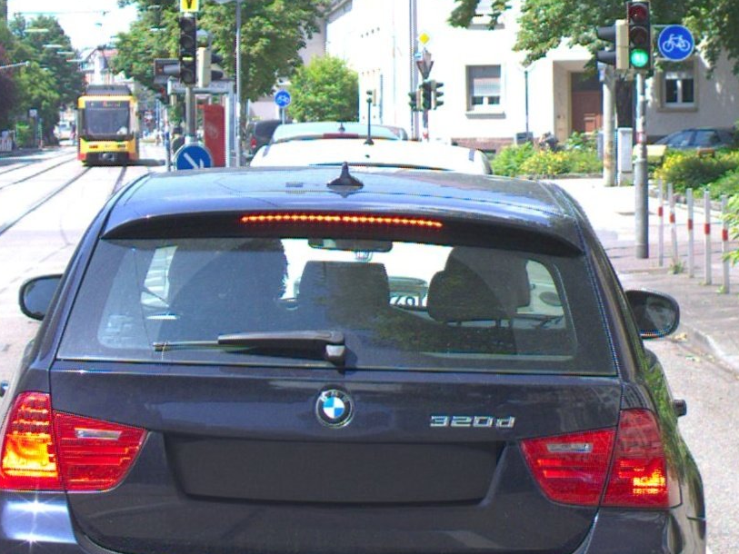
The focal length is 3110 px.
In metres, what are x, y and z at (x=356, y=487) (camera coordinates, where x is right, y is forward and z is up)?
(-0.03, 6.82, -0.46)

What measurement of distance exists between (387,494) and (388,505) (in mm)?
24

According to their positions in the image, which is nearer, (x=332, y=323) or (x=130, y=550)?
(x=130, y=550)

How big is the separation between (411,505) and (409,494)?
2 centimetres

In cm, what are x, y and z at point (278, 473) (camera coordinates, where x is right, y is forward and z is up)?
(-20, 675, -42)

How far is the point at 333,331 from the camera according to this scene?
299 inches

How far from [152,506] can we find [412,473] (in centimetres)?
57

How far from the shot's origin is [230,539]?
6.87 meters

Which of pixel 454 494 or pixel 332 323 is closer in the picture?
pixel 454 494

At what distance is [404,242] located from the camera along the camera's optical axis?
7123mm

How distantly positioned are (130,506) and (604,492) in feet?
3.39

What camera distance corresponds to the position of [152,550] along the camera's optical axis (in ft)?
22.4

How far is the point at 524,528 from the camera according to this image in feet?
22.1

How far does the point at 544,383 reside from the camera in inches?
268

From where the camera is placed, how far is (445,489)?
22.4ft

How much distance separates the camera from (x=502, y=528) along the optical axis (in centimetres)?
678

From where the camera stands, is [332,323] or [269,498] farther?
[332,323]

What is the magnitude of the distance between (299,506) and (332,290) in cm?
95

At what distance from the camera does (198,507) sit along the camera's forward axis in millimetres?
6840

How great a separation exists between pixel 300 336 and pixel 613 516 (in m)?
2.08

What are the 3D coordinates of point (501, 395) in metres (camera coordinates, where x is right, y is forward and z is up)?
(0.29, 6.76, -0.25)
